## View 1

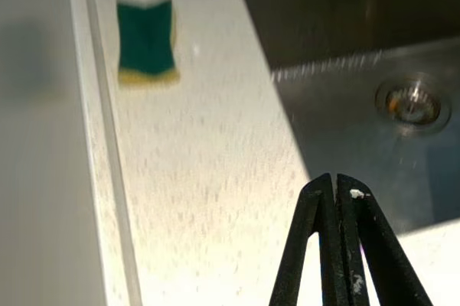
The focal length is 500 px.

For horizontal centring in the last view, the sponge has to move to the right.
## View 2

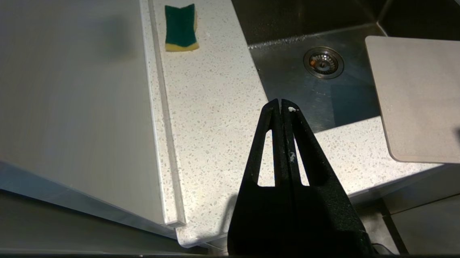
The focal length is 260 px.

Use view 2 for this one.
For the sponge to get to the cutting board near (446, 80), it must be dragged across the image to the right.
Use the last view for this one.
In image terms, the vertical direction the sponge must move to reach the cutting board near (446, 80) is down.
